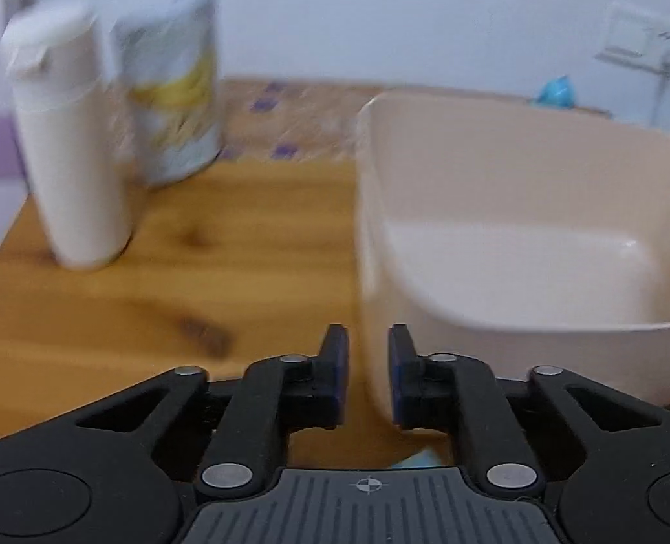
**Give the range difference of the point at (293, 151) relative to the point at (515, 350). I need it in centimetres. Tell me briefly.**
Approximately 27.9cm.

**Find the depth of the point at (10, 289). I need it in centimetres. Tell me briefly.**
That's 29.4cm.

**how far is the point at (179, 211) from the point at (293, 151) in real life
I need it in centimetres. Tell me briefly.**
My estimate is 13.2cm.

